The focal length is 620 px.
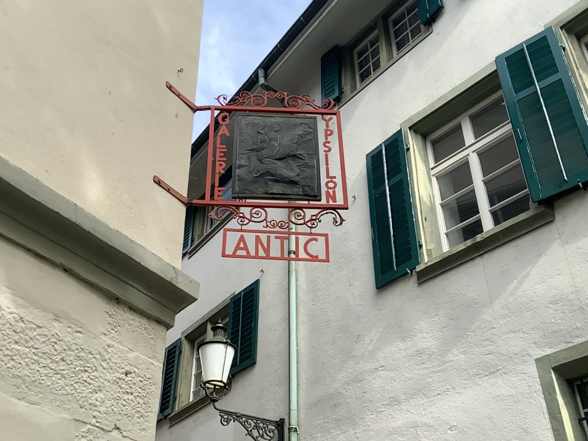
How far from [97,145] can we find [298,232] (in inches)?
34.5

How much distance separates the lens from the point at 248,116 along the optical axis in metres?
2.96

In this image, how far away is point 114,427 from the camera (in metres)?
1.94

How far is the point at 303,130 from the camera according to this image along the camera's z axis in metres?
2.91

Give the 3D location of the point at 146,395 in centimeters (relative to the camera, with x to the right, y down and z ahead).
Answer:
(-50, 60, 209)

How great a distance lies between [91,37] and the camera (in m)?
2.50

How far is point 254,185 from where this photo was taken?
8.94 feet

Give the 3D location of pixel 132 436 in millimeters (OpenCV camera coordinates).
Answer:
(-526, 702, 1988)

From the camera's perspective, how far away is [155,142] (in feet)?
8.67

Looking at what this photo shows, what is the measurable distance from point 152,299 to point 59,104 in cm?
77

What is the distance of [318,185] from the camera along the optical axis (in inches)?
108

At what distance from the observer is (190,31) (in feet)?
10.4

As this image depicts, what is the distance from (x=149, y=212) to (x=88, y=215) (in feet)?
1.35

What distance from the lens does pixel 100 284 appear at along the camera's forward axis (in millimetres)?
2073

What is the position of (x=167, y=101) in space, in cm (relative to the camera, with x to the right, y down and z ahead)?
(-57, -54, 283)

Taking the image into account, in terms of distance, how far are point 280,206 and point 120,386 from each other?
1027 mm
